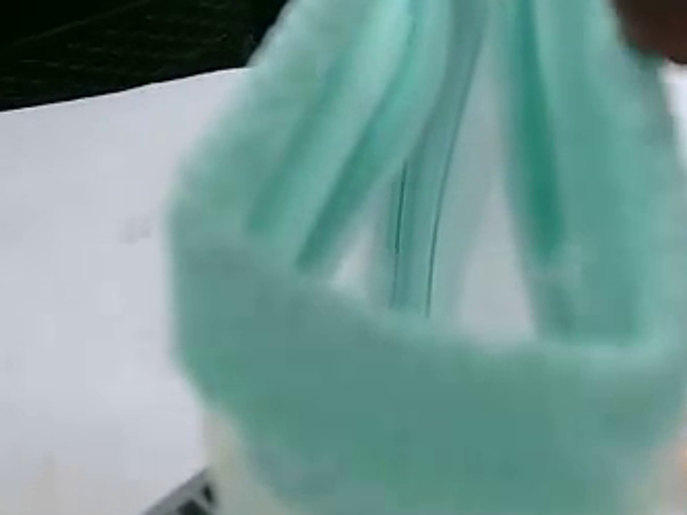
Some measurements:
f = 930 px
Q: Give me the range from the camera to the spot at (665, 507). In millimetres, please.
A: About 290 millimetres.
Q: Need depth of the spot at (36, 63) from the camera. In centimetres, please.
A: About 59.6 centimetres.
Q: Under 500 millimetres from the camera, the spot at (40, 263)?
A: Yes.
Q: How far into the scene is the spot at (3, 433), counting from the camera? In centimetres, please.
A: About 31.1 centimetres.
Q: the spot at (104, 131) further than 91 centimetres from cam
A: No.
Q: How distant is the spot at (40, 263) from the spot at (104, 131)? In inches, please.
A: About 3.7 inches.
